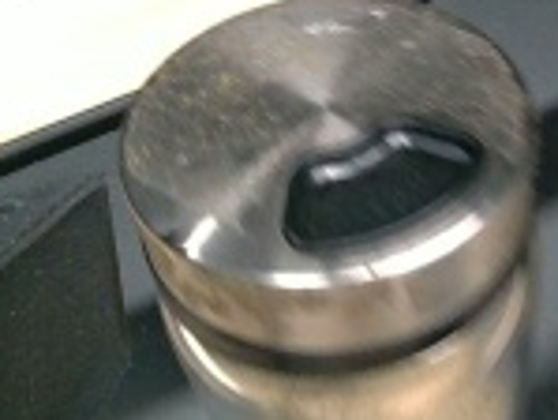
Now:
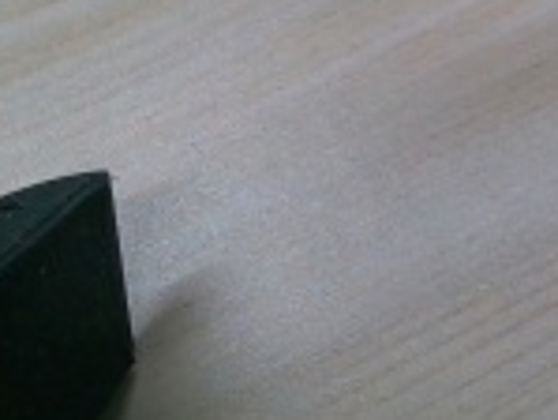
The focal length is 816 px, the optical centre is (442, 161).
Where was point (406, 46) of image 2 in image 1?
out of view
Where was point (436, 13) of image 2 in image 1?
out of view
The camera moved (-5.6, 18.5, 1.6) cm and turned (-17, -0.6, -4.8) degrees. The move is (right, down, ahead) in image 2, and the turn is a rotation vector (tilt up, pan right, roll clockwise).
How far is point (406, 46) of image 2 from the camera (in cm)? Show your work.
Match in image 1: out of view, so can't triangulate
Estimated depth ~ 11.8 cm
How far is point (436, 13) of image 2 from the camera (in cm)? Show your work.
Match in image 1: out of view, so can't triangulate
Estimated depth ~ 12.1 cm
